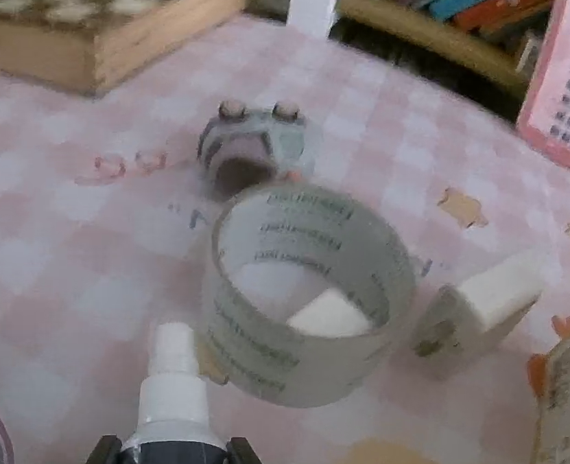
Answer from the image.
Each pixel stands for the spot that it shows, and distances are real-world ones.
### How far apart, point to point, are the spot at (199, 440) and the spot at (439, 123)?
Around 35.6 cm.

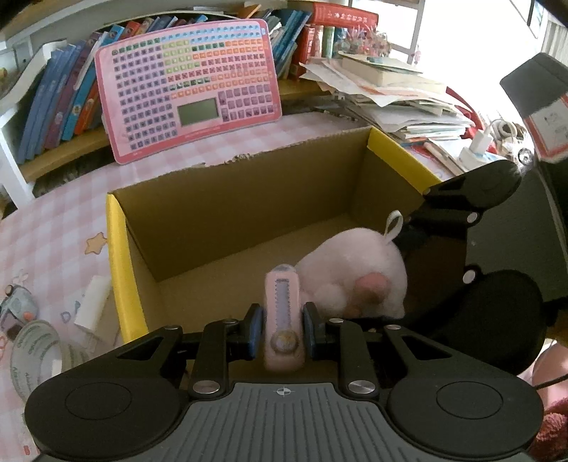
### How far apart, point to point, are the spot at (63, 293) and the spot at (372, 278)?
Around 31.7 cm.

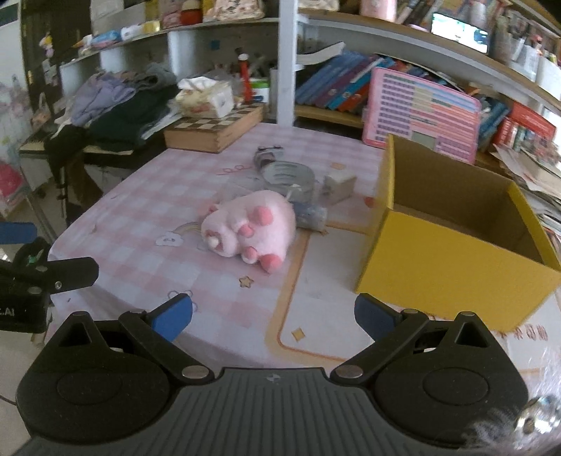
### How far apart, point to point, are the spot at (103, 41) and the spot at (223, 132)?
Around 81.6 cm.

